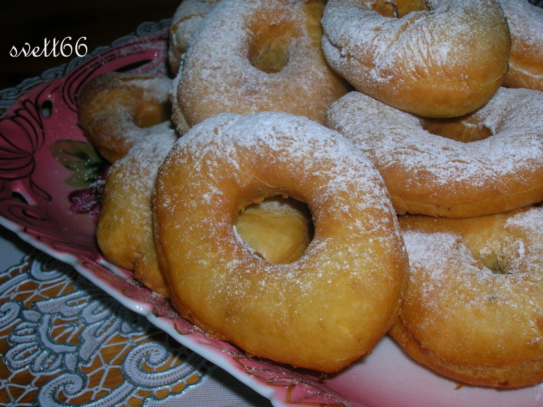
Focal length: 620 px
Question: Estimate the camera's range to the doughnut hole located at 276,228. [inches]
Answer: 9 inches

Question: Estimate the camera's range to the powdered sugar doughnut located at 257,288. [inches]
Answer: 7 inches

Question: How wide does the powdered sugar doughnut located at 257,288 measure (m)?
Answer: 0.09 meters

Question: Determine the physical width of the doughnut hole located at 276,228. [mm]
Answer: 24 millimeters

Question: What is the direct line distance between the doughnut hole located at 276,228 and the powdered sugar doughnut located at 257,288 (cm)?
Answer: 4 centimeters

